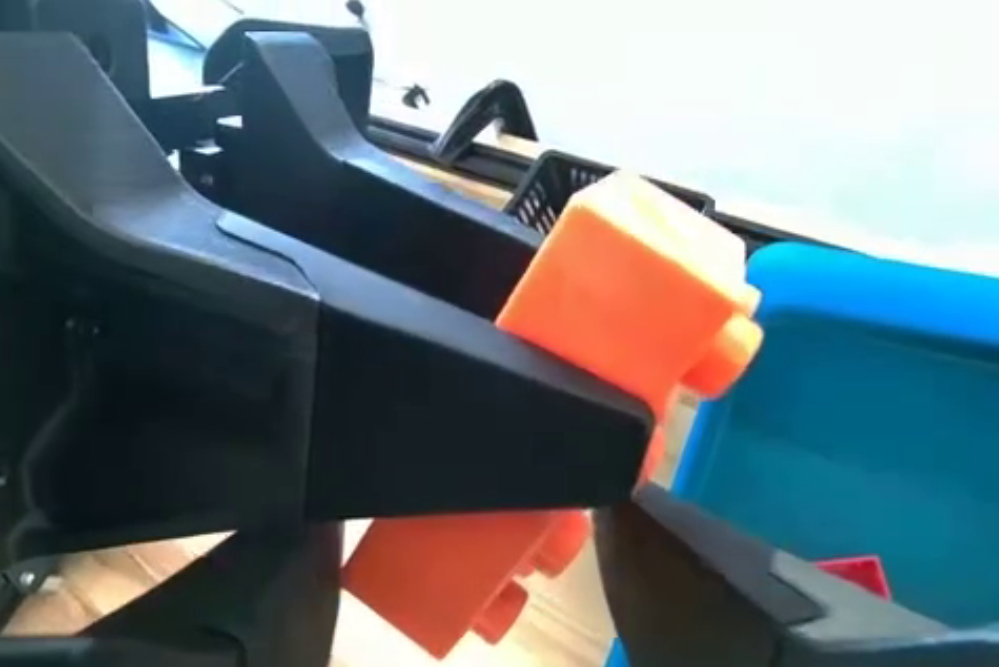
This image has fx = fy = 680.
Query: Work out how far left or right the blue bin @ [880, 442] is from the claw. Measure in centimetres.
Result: 23.5 centimetres to the right, more or less.
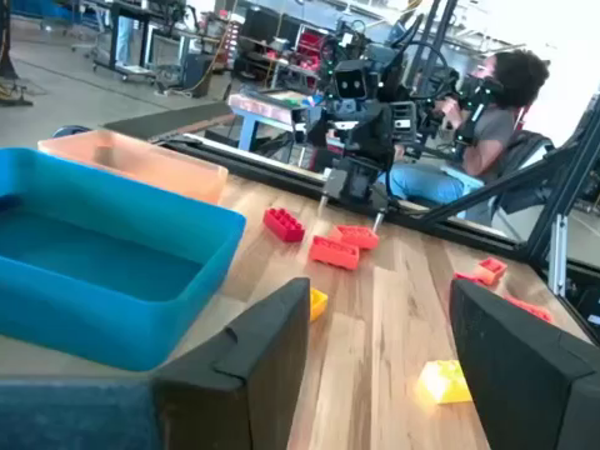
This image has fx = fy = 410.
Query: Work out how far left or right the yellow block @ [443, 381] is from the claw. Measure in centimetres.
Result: 7.1 centimetres to the right, more or less.
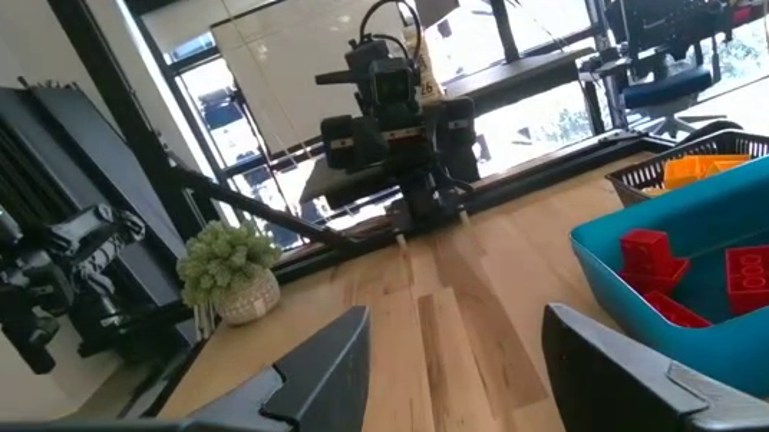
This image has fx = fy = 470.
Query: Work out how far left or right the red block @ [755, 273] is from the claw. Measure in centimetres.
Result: 24.1 centimetres to the right, more or less.
